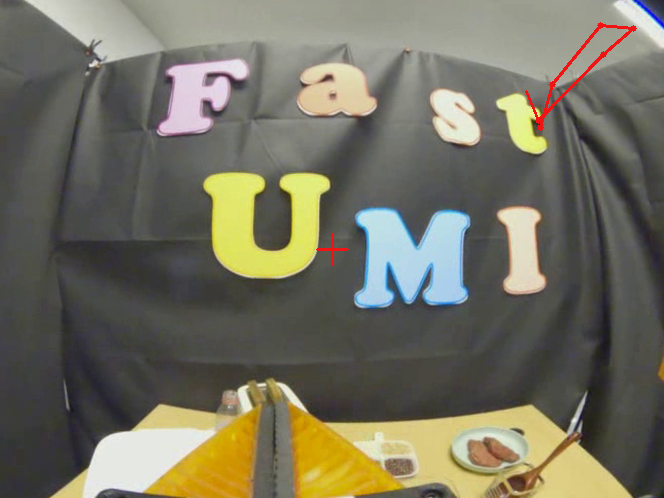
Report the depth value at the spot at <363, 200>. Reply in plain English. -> The depth of the spot at <363, 200> is 956 mm.
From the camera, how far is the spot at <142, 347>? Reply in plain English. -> In this image, the depth of the spot at <142, 347> is roughly 843 mm.
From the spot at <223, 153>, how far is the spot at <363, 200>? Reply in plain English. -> The spot at <363, 200> lies at a distance from the spot at <223, 153> of about 453 mm.
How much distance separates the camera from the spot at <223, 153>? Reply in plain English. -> Relative to the camera, the spot at <223, 153> sits at a depth of 932 mm.
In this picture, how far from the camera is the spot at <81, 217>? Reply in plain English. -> From the lens, the spot at <81, 217> is about 842 mm away.
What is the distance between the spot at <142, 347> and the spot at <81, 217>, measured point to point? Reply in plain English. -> The distance from the spot at <142, 347> to the spot at <81, 217> is 529 mm.
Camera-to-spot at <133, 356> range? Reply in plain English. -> The estimated depth of the spot at <133, 356> from the camera is 835 mm.
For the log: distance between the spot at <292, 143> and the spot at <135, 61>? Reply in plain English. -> The 3D distance between the spot at <292, 143> and the spot at <135, 61> comes to 810 mm.
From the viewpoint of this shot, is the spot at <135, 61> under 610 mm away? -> No.
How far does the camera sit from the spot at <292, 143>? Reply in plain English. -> The spot at <292, 143> has a depth from the camera of 955 mm.
